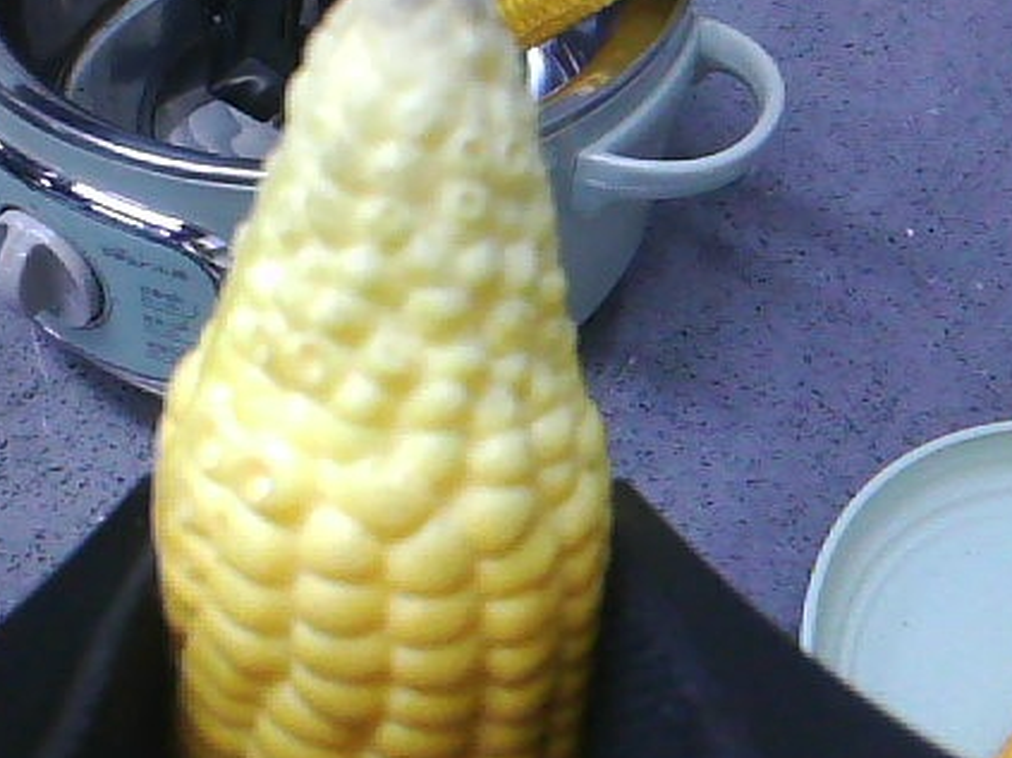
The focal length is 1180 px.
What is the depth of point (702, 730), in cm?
7.6
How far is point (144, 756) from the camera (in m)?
0.093
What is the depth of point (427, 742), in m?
0.091
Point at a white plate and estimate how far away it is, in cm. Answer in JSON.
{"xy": [994, 555], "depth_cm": 36.0}
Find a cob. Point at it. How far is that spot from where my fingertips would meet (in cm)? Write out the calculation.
Where the fingertips would meet: pixel (387, 562), depth ≈ 12.0 cm
Cob: pixel (381, 448), depth ≈ 8.7 cm
Ahead = object depth - fingertip depth = 8.7 - 12.0 = -3.3 cm
Right of the fingertips ≈ 0.0 cm
Down from the fingertips ≈ -1.7 cm
Distance = sqrt(ahead^2 + right^2 + down^2) = sqrt((-3.3)^2 + 0.0^2 + (-1.7)^2) = 3.7 cm
